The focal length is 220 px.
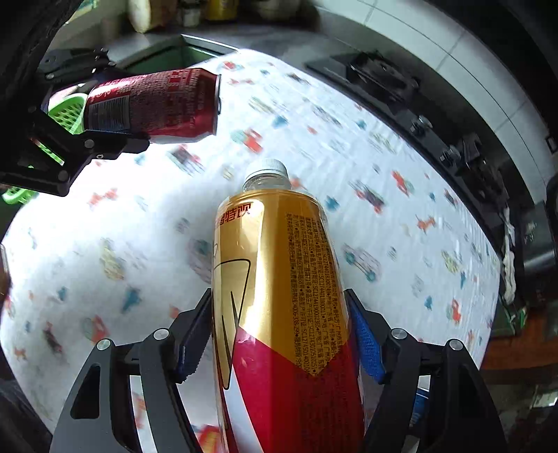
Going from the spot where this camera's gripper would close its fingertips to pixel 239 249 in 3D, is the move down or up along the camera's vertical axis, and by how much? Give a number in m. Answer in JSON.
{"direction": "up", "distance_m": 0.032}

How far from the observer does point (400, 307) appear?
0.211 m

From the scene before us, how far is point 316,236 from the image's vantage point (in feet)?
0.304

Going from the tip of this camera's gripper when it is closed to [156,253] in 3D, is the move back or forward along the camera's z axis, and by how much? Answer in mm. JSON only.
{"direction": "forward", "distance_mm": 54}

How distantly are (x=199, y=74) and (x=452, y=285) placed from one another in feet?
1.270

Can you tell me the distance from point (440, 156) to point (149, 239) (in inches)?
23.36

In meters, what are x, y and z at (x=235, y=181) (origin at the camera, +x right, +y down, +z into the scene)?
(-0.046, -0.061, 0.225)

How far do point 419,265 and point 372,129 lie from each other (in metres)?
0.240

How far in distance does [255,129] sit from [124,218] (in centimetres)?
19.6

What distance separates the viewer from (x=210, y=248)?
195 millimetres

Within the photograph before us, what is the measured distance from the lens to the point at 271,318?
6.9 cm

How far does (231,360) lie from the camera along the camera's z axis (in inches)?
2.58

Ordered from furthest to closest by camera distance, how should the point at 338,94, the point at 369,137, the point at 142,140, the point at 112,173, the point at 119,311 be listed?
the point at 338,94 > the point at 369,137 > the point at 112,173 > the point at 119,311 > the point at 142,140

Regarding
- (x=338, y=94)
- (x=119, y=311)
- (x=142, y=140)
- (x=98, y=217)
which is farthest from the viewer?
(x=338, y=94)

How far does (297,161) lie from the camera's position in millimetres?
251

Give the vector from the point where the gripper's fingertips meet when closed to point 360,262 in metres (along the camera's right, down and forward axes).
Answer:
(0.088, -0.009, 0.091)

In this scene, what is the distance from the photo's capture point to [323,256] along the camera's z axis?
0.089 m

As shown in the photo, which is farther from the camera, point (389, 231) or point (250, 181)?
point (389, 231)

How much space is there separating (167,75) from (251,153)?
14.8 centimetres

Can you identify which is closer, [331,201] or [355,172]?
[331,201]

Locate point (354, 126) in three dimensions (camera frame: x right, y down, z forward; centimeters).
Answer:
(12.6, -18.3, 30.7)

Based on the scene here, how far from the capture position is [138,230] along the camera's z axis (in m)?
0.186

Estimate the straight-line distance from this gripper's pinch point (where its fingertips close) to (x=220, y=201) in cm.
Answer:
12.7

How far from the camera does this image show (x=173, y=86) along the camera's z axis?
0.104 metres

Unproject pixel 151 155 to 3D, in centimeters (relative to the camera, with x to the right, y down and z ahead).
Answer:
(-15.6, -10.0, 21.7)

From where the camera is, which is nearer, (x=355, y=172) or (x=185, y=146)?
(x=185, y=146)
